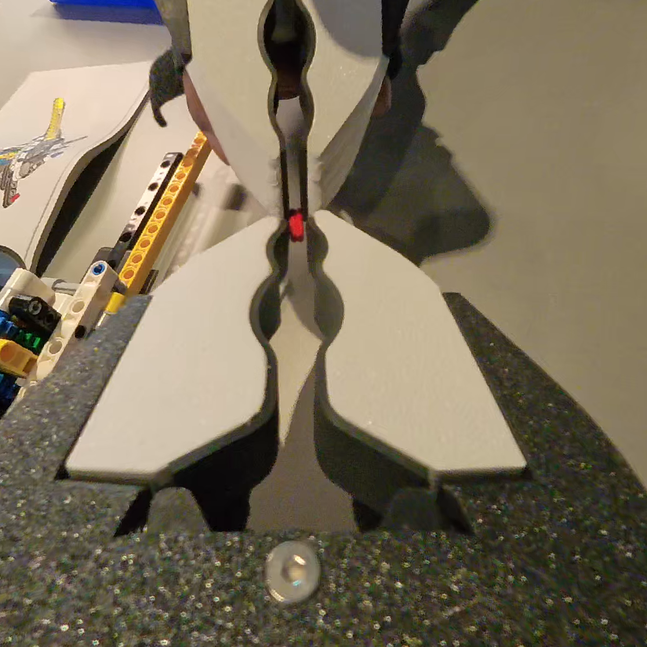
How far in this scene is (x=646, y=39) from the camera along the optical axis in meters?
0.229

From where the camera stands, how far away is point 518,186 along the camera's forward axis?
202mm

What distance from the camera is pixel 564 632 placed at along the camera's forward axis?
0.052m

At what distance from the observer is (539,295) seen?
17.8 centimetres

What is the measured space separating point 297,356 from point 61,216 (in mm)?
170

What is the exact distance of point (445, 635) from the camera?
0.051 meters

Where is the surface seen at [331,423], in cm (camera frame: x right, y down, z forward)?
(0.1, 1.4, 7.4)

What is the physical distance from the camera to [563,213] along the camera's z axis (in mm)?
192

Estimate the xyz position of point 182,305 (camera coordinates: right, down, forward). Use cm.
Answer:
(-2.8, -0.4, 9.1)

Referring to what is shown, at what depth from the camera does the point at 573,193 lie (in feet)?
0.642

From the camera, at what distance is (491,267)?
0.616ft

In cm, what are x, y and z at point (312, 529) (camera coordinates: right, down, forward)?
(-0.4, 6.2, 15.8)

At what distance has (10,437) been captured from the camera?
69mm
